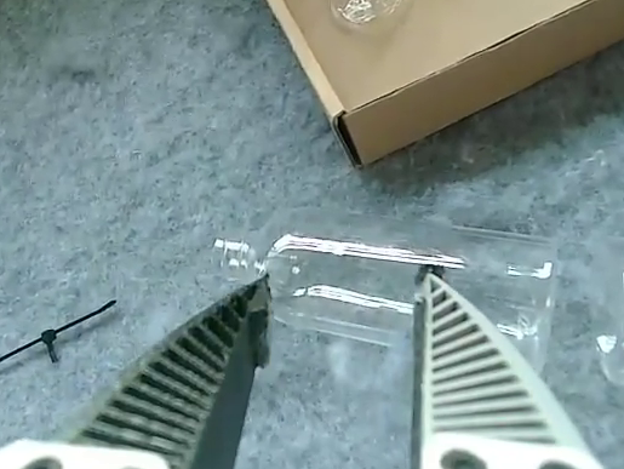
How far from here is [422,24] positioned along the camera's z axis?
0.753 feet

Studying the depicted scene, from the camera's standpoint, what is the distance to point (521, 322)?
0.187m

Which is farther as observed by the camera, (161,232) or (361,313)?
(161,232)

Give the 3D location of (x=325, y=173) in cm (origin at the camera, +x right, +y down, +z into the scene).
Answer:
(0.5, -2.5, 22.2)

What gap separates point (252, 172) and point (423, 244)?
0.256 ft

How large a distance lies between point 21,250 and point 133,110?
8.5cm

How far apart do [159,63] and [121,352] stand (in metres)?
0.139

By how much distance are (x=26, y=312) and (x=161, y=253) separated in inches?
2.76

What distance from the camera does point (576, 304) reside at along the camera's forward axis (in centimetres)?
18.5

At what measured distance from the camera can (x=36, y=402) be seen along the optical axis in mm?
227

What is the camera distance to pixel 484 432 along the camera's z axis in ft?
0.285

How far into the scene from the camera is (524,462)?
7.8 cm

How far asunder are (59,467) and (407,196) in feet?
0.524

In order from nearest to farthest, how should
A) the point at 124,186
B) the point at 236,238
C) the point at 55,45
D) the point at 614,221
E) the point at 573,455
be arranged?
the point at 573,455, the point at 614,221, the point at 236,238, the point at 124,186, the point at 55,45

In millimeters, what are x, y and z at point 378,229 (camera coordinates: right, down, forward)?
(25, -2, 209)

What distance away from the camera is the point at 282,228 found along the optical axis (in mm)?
220

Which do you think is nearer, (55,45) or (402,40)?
(402,40)

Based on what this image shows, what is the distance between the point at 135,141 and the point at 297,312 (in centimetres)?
11.7

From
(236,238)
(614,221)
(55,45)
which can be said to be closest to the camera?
(614,221)

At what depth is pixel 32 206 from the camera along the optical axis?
260mm

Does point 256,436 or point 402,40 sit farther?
point 402,40

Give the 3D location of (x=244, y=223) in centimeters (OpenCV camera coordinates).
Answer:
(-2.8, -0.5, 22.5)

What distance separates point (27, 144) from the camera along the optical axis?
273 millimetres
